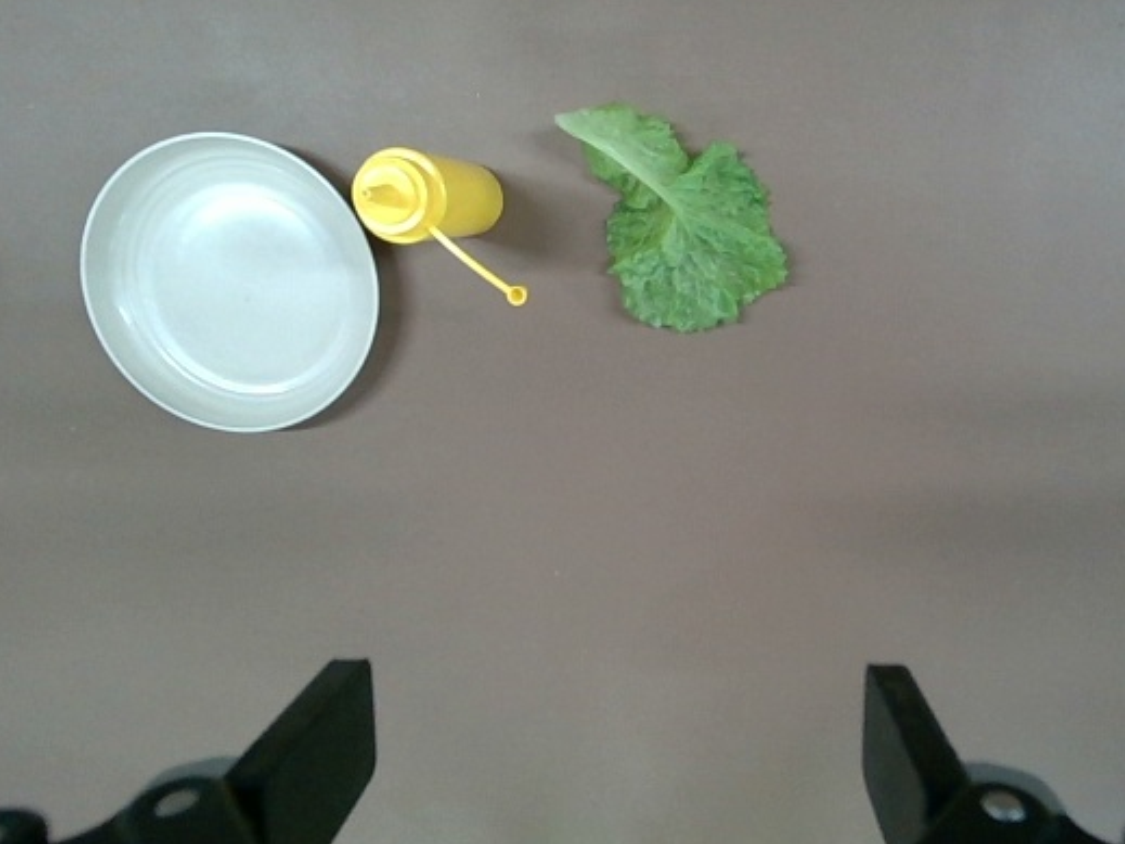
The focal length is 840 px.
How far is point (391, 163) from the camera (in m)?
0.410
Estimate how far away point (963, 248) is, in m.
0.557
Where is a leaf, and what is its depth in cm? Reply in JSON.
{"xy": [699, 254], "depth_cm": 54.5}
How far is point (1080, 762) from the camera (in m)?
0.636
